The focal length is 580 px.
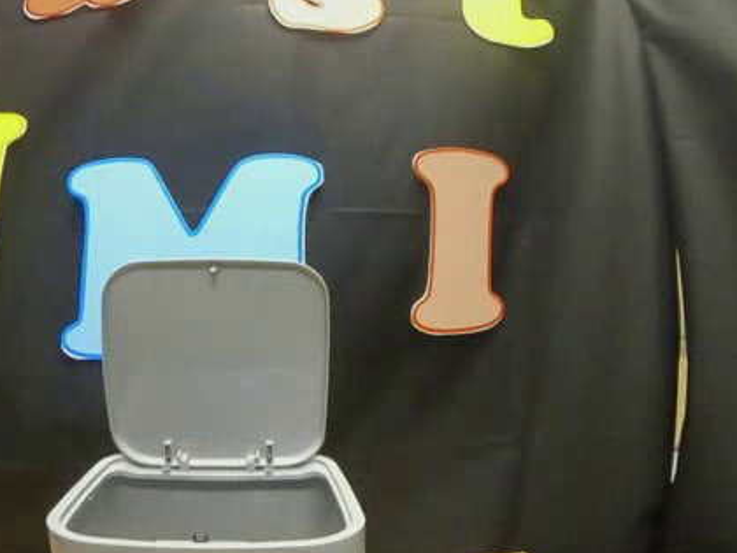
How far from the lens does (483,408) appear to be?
774mm

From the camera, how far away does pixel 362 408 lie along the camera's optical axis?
0.729 m

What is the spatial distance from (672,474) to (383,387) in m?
0.478

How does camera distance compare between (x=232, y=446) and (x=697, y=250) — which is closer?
(x=232, y=446)

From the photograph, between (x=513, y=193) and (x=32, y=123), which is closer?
(x=32, y=123)

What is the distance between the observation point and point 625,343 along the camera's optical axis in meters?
0.758

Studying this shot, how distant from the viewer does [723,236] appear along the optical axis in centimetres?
67.7

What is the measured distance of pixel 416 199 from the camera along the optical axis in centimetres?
76.6

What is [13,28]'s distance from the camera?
666 mm

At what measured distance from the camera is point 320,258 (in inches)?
28.51

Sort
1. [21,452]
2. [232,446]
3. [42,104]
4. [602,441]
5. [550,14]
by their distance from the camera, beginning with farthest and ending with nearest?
[550,14] → [602,441] → [42,104] → [21,452] → [232,446]

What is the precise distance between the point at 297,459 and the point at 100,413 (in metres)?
0.340

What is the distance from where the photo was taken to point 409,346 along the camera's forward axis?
0.753m

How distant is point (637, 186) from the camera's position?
30.70 inches

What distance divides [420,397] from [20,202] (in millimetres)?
633

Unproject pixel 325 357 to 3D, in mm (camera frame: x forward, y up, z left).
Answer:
(456, -76, 36)

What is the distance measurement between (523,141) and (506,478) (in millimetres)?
587

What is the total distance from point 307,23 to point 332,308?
491 mm

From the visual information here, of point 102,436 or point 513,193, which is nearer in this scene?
point 102,436

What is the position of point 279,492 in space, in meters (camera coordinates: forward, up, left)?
(0.446, -0.212, 0.078)

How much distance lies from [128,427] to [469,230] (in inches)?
21.46

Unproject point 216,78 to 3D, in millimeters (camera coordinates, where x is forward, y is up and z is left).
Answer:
(723, 323, 209)

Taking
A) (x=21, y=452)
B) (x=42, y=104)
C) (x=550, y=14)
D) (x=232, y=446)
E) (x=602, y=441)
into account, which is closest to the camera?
(x=232, y=446)
